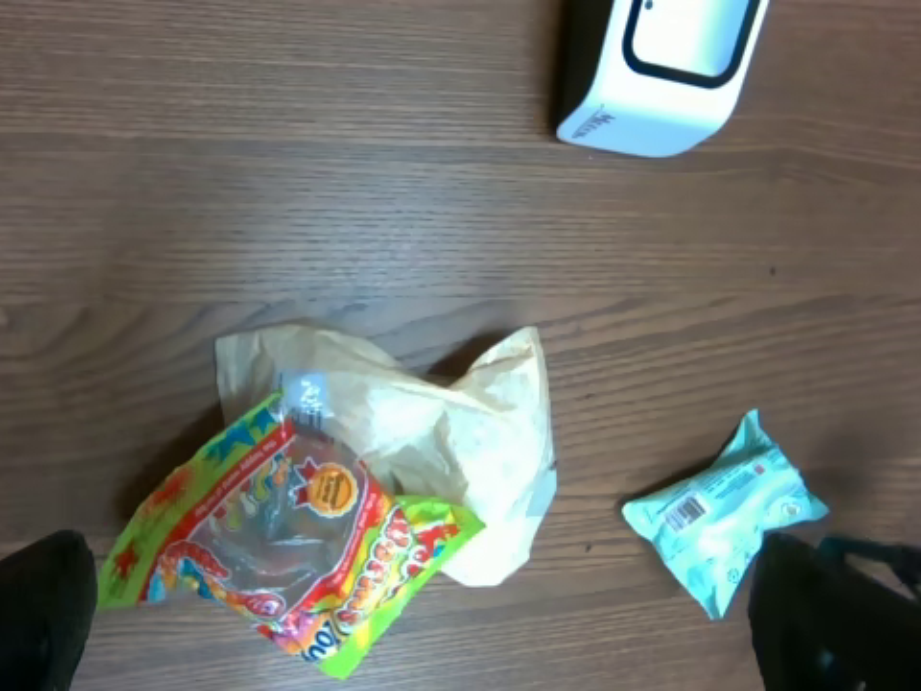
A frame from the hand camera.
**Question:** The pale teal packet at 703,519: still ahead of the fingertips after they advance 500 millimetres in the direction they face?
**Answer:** no

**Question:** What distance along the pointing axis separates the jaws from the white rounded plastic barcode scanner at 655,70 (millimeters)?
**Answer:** 292

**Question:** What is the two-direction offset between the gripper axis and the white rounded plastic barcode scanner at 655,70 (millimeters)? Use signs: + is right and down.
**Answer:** +129, -60

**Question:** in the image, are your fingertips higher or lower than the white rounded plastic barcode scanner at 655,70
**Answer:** lower

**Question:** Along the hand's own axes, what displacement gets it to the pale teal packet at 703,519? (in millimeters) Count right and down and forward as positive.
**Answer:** +187, +205, +242

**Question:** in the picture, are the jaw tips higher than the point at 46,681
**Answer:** yes

